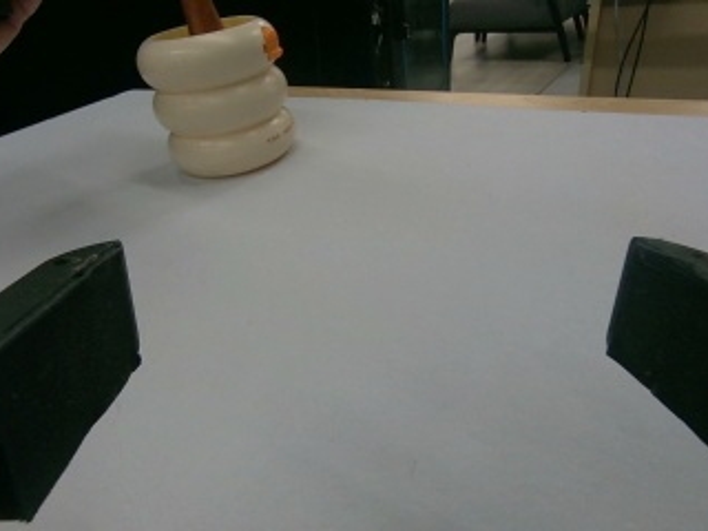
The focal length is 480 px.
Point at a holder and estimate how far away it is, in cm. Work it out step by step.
Location: (217, 94)
Edge pixels: (204, 33), (231, 175)
Size in the image = √((231 - 204)² + (175 - 33)²) = 145 px
Real size ≈ 9.6 cm
Depth = focal length × real size / size in the image = 480 × 9.6 / 145 = 31.8 cm
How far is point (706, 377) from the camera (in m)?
0.074
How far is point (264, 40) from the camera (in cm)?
33.0
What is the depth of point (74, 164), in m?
0.447
